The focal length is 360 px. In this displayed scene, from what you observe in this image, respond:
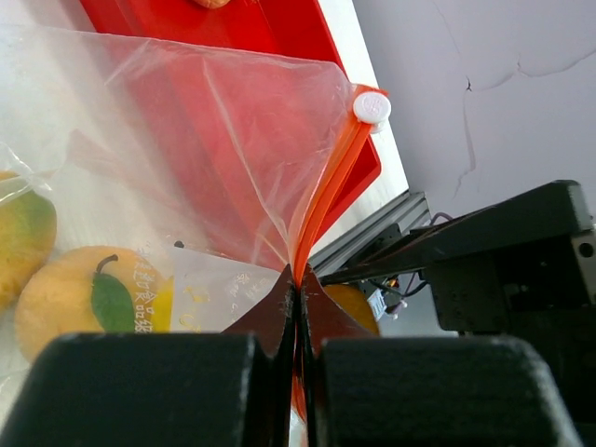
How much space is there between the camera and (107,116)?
1.005 feet

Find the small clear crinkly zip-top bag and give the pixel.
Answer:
(233,130)

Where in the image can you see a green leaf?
(114,305)

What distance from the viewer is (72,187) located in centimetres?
28.1

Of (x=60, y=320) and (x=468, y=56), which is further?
(x=468, y=56)

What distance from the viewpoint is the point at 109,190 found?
30.2 centimetres

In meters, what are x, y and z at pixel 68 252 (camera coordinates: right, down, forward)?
(-0.167, 0.019, 0.258)

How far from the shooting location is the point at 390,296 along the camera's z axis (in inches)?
25.12

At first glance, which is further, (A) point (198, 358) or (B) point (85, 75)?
(B) point (85, 75)

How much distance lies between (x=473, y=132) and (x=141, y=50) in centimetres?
68.2

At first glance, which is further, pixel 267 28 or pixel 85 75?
pixel 267 28

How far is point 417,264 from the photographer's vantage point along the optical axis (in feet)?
0.638

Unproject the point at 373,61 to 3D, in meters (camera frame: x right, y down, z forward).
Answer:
(0.165, -0.373, 0.820)

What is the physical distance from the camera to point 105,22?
29.5cm

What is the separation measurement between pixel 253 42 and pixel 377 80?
0.443 m

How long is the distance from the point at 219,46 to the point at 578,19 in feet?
2.035

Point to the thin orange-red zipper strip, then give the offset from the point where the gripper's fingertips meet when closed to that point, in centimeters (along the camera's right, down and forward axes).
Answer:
(328, 191), offset (1.2, -3.1, -0.9)

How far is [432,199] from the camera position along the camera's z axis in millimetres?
857

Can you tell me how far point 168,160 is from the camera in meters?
0.327

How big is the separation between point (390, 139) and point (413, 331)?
40.3 centimetres

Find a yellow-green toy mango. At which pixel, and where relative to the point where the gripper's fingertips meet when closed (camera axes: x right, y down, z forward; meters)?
[21,233], offset (-0.185, -0.013, 0.092)
